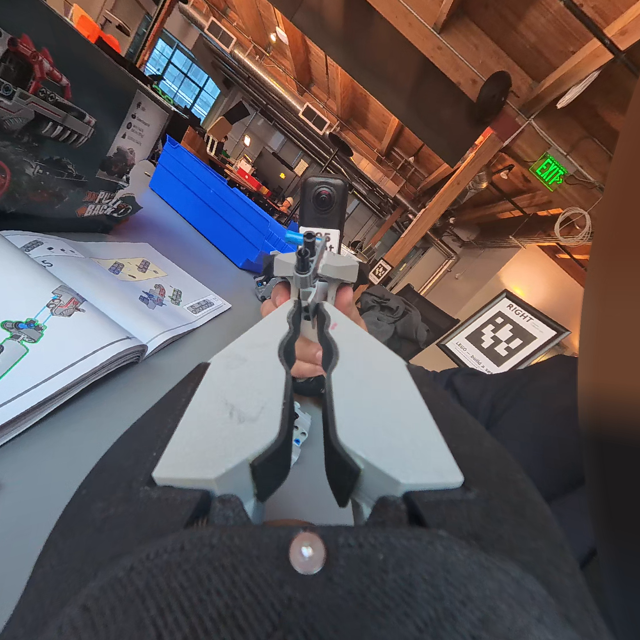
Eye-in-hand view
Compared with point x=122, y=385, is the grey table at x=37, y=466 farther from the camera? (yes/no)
No
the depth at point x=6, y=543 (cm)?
9.7 centimetres
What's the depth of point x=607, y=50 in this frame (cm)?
246.4 centimetres
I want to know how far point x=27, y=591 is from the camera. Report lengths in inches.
1.8 inches
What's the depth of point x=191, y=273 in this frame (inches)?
15.7 inches
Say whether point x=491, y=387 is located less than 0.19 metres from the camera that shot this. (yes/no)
No
